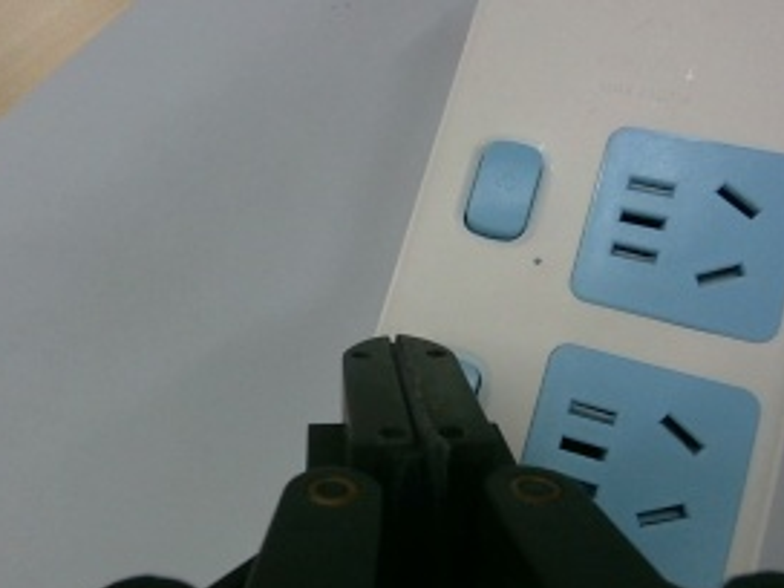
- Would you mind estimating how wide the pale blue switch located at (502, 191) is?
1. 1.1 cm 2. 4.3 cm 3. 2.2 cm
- 1.
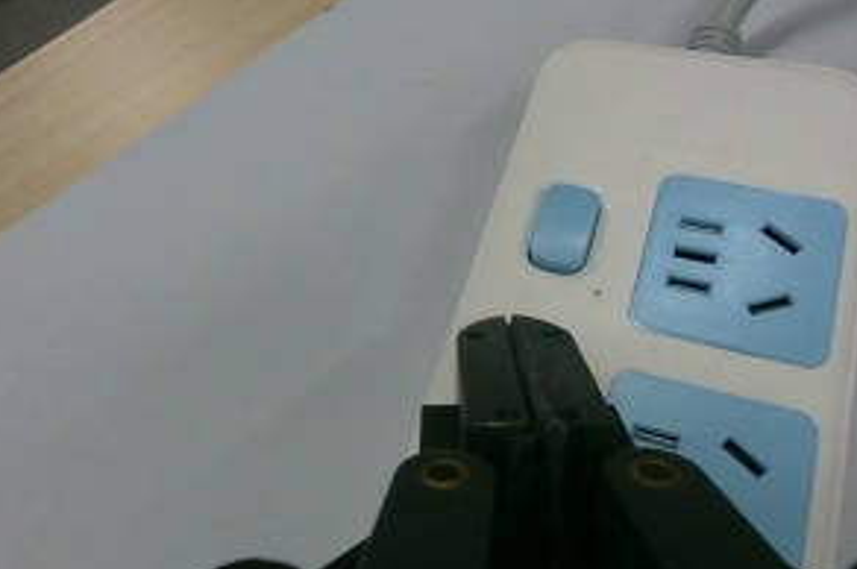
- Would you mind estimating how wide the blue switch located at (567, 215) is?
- 1.2 cm
